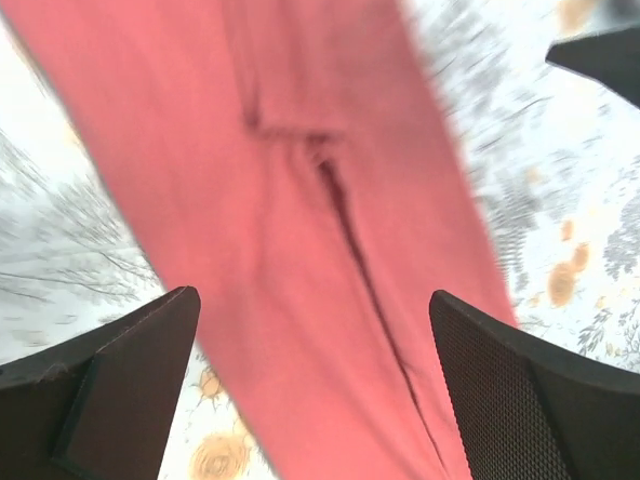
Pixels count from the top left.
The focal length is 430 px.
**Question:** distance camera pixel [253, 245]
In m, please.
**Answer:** 0.269 m

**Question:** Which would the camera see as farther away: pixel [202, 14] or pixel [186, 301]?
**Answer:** Pixel [202, 14]

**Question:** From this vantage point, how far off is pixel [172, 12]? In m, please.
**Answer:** 0.235 m

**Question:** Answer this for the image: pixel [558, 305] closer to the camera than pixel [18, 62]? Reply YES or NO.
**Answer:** NO

